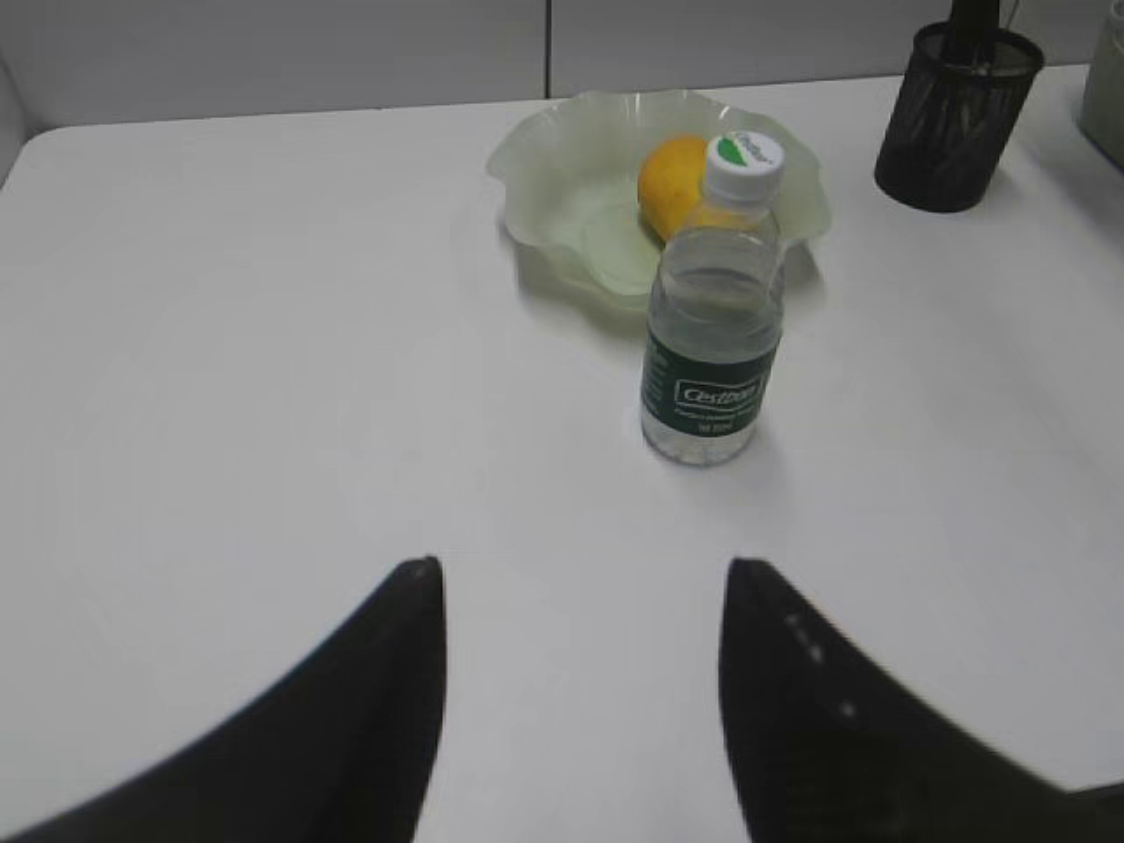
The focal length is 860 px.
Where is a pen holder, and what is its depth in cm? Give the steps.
Pixel: (949, 125)
Opposite edges: (897, 99), (1008, 134)
Apparent span = √((1008 − 897)² + (134 − 99)²) = 116 px
Physical span ≈ 7.4 cm
Depth = focal length × physical span / apparent span = 860 × 7.4 / 116 = 54.9 cm
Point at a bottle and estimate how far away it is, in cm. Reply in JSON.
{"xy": [710, 352], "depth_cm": 38.7}
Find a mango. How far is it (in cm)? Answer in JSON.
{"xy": [668, 174], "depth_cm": 54.2}
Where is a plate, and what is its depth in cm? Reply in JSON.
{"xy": [547, 174], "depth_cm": 57.8}
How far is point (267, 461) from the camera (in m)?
0.444
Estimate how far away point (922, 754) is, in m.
0.073
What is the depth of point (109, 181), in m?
0.608
